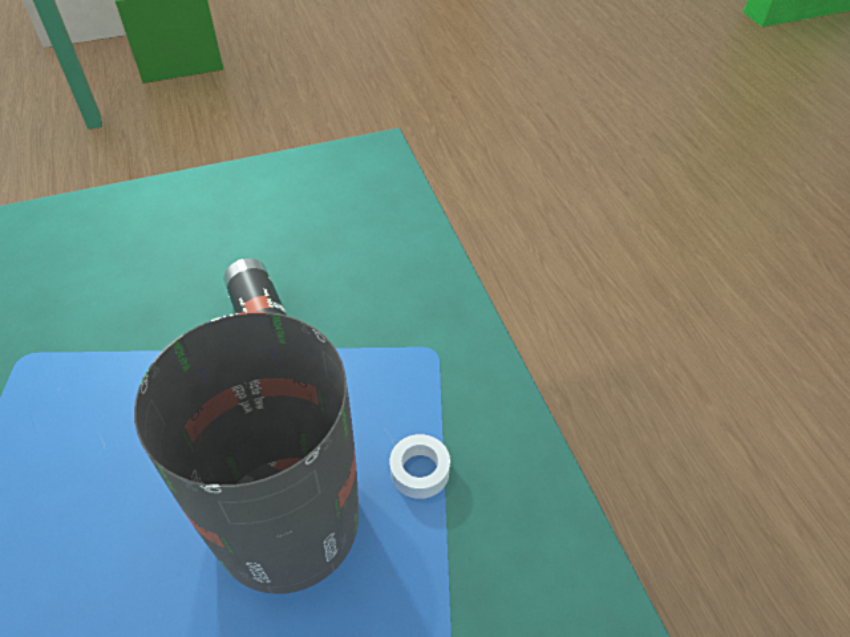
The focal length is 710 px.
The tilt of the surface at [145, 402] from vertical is 0°.
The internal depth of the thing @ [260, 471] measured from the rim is 19.3 cm.
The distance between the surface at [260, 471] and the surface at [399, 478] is 12.4 cm.
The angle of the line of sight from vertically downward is 40°.
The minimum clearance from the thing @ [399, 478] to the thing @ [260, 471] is 3.4 cm.
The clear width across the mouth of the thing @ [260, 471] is 12.9 cm.
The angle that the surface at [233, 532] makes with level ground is 89°.
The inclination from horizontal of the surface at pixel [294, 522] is 89°.
